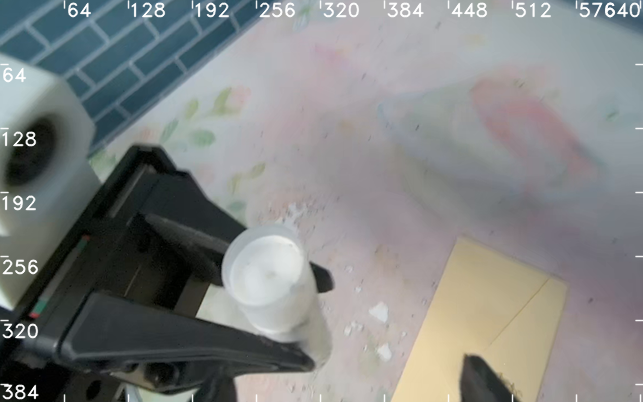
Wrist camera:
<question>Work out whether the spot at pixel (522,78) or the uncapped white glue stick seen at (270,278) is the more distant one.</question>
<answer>The spot at pixel (522,78)</answer>
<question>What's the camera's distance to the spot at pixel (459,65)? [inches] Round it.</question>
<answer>19 inches</answer>
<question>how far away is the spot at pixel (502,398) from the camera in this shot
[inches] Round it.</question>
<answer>3 inches</answer>
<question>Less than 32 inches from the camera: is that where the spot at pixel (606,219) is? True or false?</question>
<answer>True</answer>
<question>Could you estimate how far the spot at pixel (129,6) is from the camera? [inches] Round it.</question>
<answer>22 inches</answer>
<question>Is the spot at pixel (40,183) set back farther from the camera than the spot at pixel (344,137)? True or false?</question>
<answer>False</answer>
